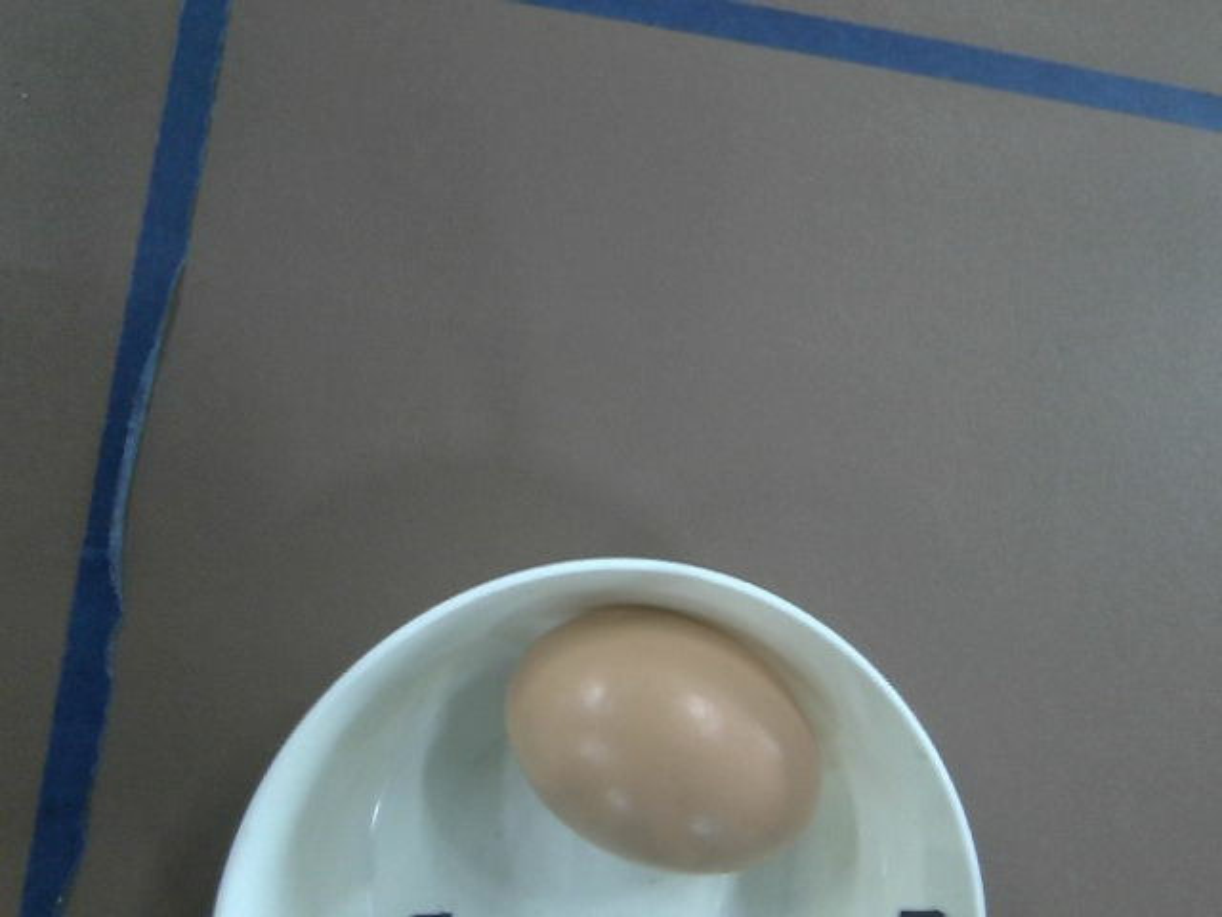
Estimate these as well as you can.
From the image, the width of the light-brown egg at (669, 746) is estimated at 0.058 m.
